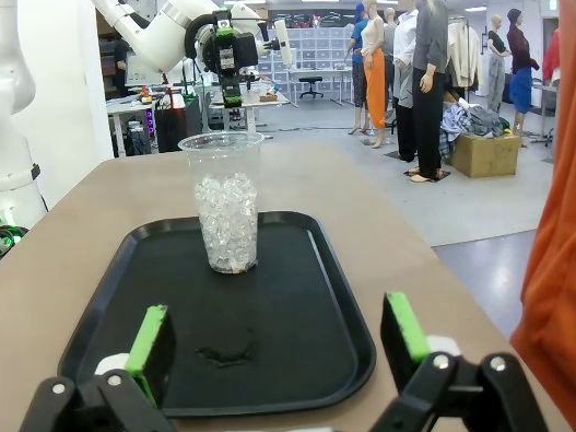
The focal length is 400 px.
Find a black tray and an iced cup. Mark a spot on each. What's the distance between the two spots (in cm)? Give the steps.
Black tray: pixel (289, 311), depth: about 34.9 cm
Iced cup: pixel (223, 160), depth: about 39.0 cm
Offset across the image: about 15.2 cm
Depth offset = 39.0 - 34.9 = 4.1 cm
Total distance = sqrt(offset across the image^2 + depth offset^2) = sqrt(15.2^2 + 4.1^2) = 15.7 cm
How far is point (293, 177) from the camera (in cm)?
71.5
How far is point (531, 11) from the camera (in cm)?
469.8
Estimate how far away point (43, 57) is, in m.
1.677
